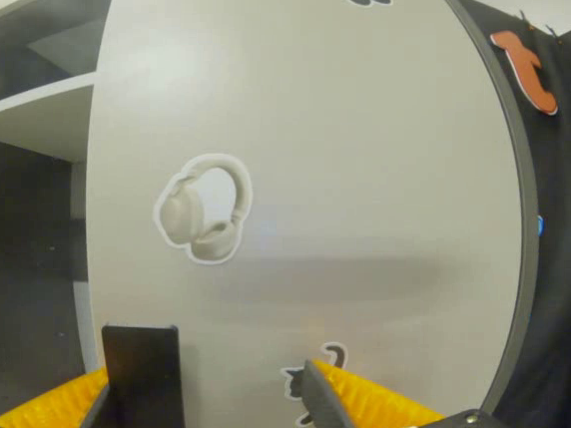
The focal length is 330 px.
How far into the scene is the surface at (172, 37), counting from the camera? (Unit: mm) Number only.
147

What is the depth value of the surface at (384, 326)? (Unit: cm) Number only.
14.6

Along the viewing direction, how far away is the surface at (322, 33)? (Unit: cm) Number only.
15.8

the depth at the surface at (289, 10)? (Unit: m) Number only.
0.157

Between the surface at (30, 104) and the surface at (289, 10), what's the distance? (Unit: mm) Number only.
240

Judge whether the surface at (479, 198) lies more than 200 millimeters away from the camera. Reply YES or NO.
NO.

